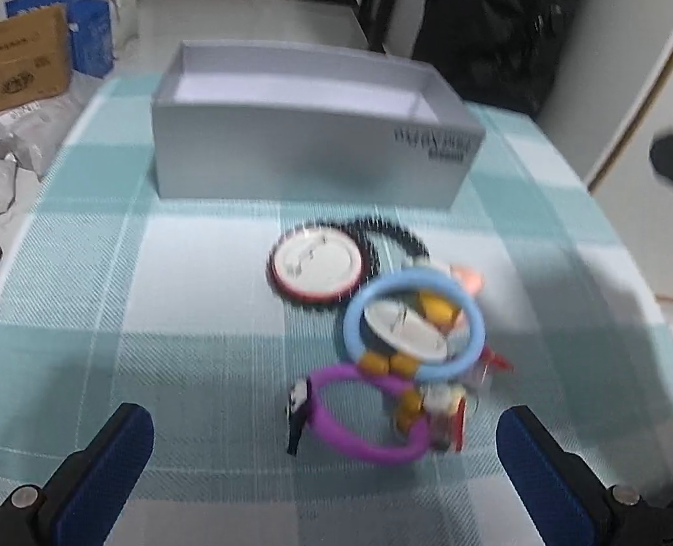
As seen in the photo, which lies farther from the camera: the spot at (x=37, y=126) or the spot at (x=565, y=458)?
=> The spot at (x=37, y=126).
As seen in the photo, which lies farther from the camera: the spot at (x=631, y=65) or the spot at (x=23, y=265)?
=> The spot at (x=631, y=65).
What's the distance from my viewpoint to the spot at (x=382, y=302), in cm?
=> ~18.1 centimeters.
In this picture, how far from the camera is the spot at (x=19, y=272), in cm?
=> ~16.1 centimeters.
What depth would a depth sensor at the camera report for the spot at (x=381, y=335), in cm?
=> ~16.2 centimeters.
